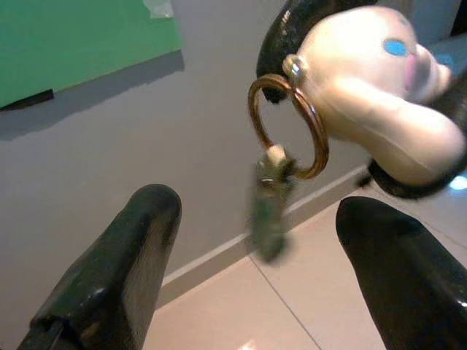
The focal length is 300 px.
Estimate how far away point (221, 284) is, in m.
0.89
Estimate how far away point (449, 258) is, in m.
0.06
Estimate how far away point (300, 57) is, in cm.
8.9
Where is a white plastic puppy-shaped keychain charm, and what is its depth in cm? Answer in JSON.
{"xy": [360, 67], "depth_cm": 8.1}
